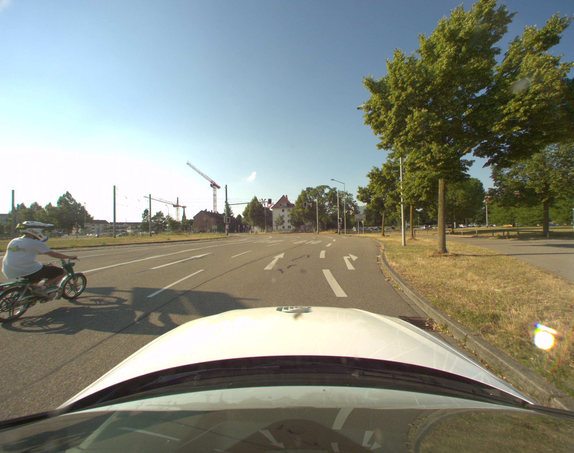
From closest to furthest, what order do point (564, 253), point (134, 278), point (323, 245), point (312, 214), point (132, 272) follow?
point (134, 278) < point (132, 272) < point (564, 253) < point (323, 245) < point (312, 214)

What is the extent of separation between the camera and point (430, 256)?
30.3 ft

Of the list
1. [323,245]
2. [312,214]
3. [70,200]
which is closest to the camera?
[323,245]

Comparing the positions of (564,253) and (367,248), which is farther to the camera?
(367,248)

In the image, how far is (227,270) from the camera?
7844mm

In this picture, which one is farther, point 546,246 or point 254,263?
point 546,246

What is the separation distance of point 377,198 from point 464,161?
19.7 metres

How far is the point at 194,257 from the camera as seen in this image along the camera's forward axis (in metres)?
11.3

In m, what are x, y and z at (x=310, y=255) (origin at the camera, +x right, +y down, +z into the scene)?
(1.03, 1.59, 11.40)

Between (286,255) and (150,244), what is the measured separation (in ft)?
46.6

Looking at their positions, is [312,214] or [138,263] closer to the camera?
[138,263]

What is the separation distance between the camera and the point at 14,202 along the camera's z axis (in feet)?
118

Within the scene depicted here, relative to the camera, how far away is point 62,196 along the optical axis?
6656 centimetres

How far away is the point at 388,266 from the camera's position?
7.52 metres

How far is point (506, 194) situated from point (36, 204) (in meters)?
121

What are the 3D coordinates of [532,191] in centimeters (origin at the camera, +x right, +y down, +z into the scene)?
(1798, -247, 1597)

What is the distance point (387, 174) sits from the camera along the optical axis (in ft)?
59.9

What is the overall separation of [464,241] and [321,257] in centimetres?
1281

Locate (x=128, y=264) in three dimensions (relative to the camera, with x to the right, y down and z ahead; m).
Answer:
(-7.00, 1.67, 9.27)

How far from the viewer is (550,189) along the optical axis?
14.4 m

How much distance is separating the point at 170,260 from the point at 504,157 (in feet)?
52.4

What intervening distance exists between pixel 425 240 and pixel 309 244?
1012 centimetres

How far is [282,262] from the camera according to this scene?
9147 mm
